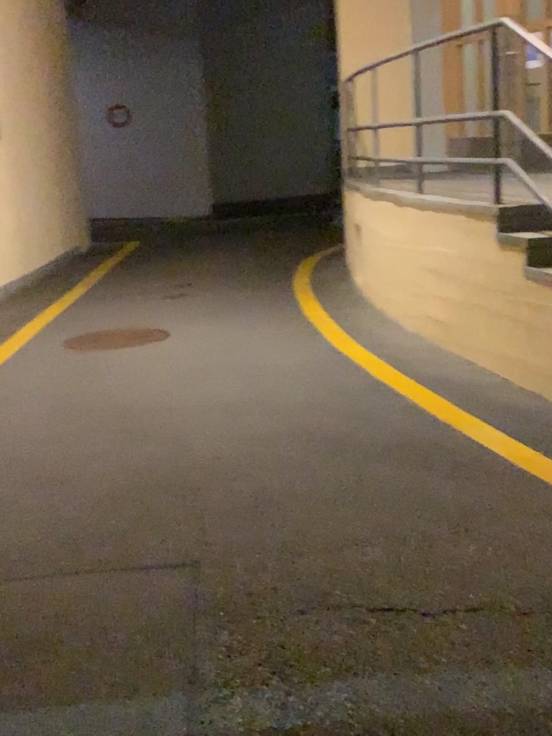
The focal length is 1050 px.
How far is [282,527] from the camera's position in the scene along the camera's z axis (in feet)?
12.3

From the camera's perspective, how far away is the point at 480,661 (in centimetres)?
283

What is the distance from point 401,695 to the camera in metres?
2.70

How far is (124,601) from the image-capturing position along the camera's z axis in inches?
129

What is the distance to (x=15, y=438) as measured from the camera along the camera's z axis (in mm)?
4949

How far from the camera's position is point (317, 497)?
4.02 metres

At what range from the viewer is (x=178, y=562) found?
11.6 ft

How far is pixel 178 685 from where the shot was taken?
2.80 meters

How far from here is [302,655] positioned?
9.53 feet
